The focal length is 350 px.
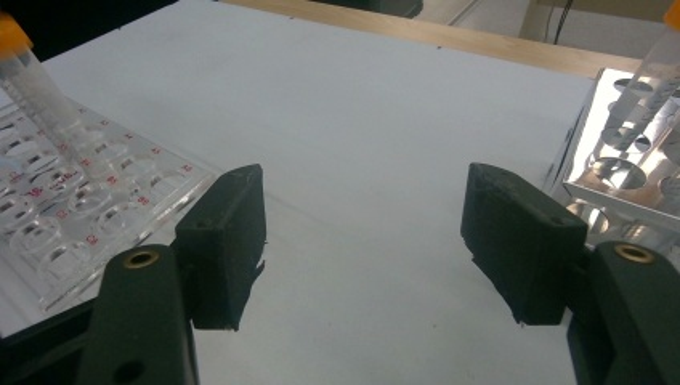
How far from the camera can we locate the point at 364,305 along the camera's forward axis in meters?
0.187

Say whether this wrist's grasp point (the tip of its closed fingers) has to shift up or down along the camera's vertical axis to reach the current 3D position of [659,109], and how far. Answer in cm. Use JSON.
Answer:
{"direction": "up", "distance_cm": 4.2}

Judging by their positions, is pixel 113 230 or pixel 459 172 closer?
pixel 113 230

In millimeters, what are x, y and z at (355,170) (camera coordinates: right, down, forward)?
(11, -16, 256)

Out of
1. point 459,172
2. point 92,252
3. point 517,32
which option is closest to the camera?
point 92,252

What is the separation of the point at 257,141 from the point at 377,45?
0.190 m

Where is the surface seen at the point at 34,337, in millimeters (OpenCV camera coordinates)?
(-53, 25, 60)

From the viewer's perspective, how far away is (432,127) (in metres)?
0.283

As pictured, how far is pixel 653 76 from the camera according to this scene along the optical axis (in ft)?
0.471

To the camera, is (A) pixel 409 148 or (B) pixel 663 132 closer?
(B) pixel 663 132

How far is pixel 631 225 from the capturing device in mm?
136

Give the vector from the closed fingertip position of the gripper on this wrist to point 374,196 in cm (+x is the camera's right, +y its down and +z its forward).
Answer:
(1.5, -0.4, 12.5)

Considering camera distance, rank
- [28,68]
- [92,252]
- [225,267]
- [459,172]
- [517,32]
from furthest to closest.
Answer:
[517,32]
[459,172]
[28,68]
[92,252]
[225,267]

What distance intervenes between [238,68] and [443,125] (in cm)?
22.4

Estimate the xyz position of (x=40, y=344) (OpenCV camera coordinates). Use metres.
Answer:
(-0.052, 0.027, 0.061)

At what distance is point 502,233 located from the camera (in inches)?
3.05

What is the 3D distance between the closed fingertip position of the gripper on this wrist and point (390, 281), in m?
0.095

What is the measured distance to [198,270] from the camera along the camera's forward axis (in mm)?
70

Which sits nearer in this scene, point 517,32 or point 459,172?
point 459,172

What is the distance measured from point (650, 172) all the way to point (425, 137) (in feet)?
0.499

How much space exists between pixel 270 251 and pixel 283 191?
0.161 feet

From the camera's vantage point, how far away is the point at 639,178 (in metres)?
0.138

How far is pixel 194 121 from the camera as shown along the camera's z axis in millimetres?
310

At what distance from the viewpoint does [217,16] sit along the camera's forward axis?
1.536 ft

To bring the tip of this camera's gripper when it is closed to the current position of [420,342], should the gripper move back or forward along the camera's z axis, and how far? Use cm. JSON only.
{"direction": "forward", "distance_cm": 5.9}

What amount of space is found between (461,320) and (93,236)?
172mm

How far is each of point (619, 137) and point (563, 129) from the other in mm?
130
